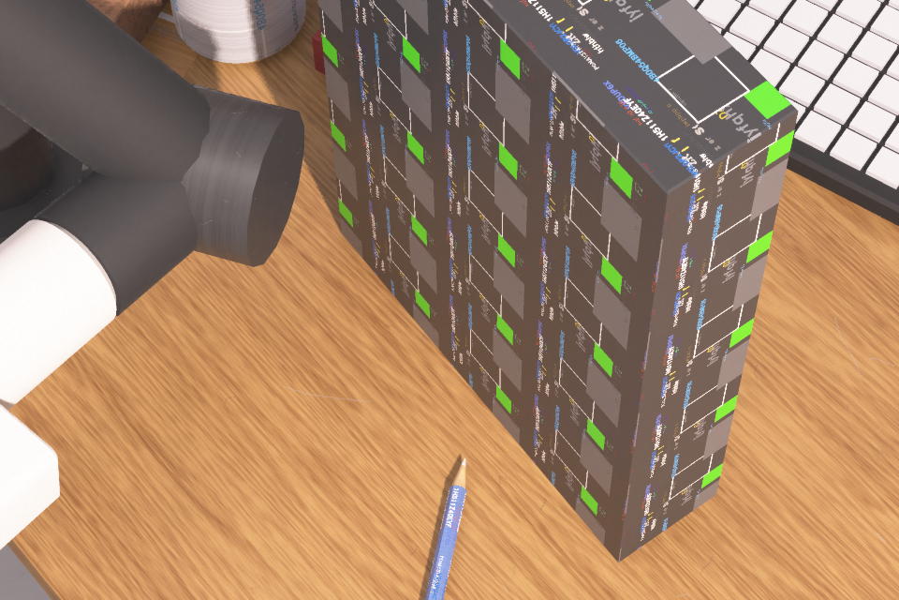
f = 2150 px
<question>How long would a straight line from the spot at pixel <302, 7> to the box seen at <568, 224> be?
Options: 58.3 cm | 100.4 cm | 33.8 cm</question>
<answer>33.8 cm</answer>
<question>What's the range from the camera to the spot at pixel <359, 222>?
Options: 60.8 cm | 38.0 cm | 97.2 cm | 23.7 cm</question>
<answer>97.2 cm</answer>
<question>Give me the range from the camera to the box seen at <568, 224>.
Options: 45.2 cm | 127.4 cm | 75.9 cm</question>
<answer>75.9 cm</answer>
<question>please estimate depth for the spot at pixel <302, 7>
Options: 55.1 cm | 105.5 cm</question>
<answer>105.5 cm</answer>
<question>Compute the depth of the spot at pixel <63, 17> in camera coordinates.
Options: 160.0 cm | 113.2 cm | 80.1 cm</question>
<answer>80.1 cm</answer>
